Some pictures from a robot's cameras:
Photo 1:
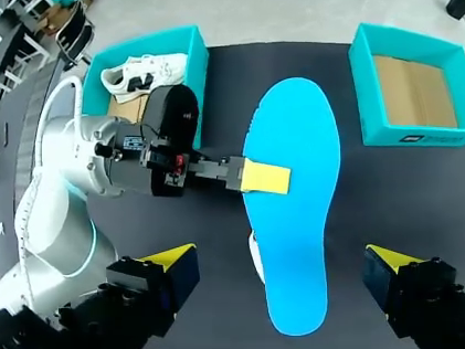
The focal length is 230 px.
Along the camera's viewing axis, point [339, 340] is 45 centimeters out.
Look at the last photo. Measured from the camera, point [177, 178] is 20 centimeters away.
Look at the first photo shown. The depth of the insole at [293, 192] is 19 centimeters.
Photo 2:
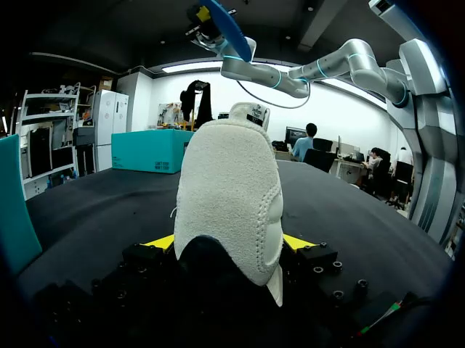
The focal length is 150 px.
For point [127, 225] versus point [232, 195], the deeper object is point [127, 225].
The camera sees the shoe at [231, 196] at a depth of 6 centimeters.
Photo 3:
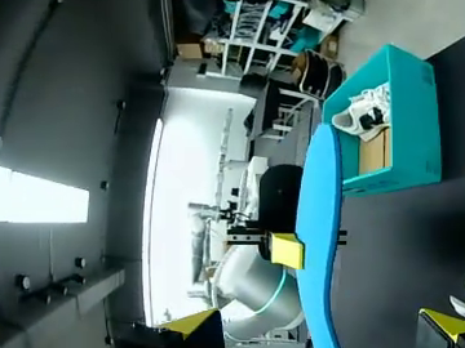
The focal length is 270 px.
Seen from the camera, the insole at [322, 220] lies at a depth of 17 centimeters.
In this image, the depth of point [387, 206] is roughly 62 centimeters.
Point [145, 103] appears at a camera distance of 503 centimeters.
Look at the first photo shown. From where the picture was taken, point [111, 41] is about 185 centimeters away.
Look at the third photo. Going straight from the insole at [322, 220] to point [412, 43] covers 221 centimeters.
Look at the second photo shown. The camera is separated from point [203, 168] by 7 centimeters.
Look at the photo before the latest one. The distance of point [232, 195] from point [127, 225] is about 19 centimeters.
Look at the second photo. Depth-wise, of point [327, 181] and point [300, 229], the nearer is point [300, 229].
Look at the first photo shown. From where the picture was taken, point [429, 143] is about 44 centimeters away.
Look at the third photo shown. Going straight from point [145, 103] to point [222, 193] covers 244 centimeters.
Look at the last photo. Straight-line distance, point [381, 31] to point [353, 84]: 212 centimeters.
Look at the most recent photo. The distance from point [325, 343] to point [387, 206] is 57 centimeters.
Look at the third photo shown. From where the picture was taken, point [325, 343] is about 16 centimeters away.
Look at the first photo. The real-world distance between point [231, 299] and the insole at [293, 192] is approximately 46 centimeters.
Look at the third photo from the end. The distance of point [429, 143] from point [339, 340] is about 59 centimeters.
